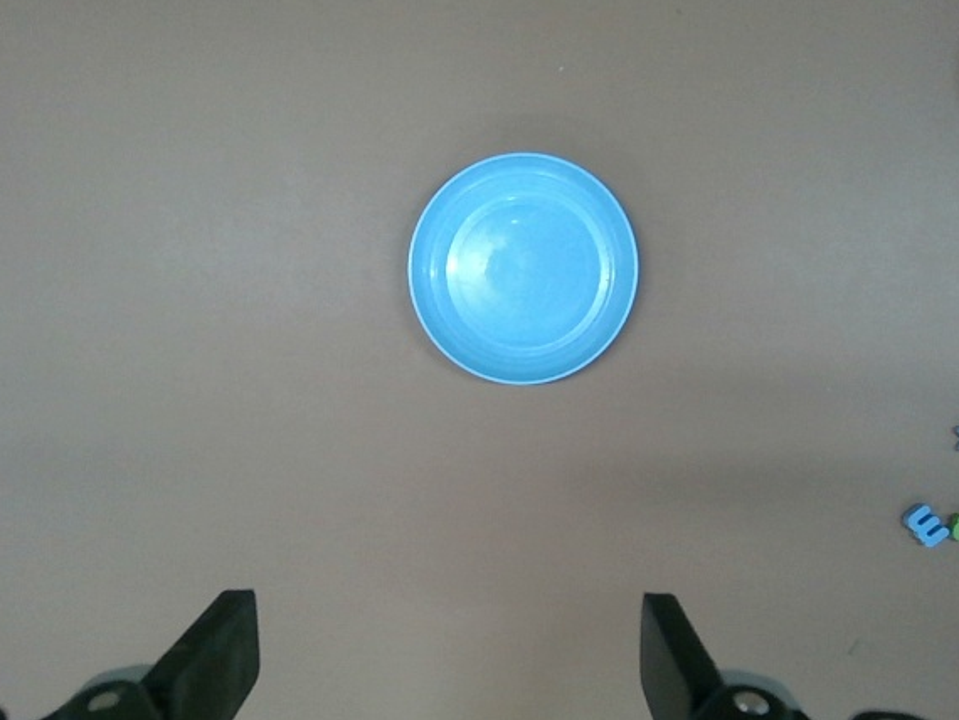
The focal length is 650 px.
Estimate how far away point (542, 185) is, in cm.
57.2
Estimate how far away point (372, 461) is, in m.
0.621
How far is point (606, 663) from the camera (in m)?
0.633
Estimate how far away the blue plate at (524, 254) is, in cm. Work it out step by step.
Actual size: about 20.0 cm
Opposite edges: (523, 153), (523, 384)
Size in pixels = 384 - 153 = 231 px
Depth = focal length * actual size / size in pixels = 650 * 20.0 / 231 = 56.3 cm
